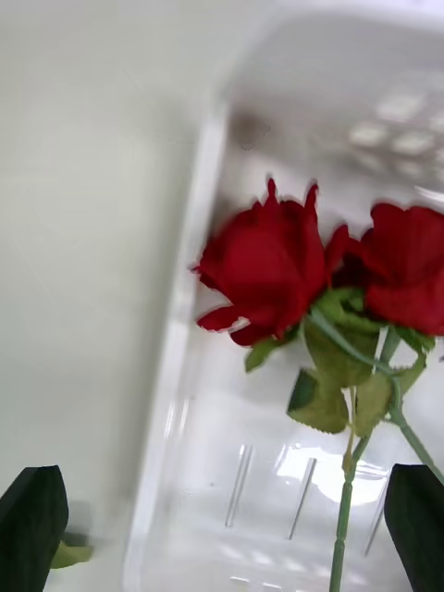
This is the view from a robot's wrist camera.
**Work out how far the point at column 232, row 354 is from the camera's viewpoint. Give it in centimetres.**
Roughly 25.0 cm.

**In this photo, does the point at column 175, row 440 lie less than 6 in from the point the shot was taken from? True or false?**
False.

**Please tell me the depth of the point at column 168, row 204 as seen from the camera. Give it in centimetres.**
Roughly 24.1 cm.

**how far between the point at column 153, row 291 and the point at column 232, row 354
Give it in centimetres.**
Roughly 7.0 cm.

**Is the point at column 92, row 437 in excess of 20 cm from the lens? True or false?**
True.

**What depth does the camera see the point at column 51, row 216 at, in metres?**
Roughly 0.246 m.

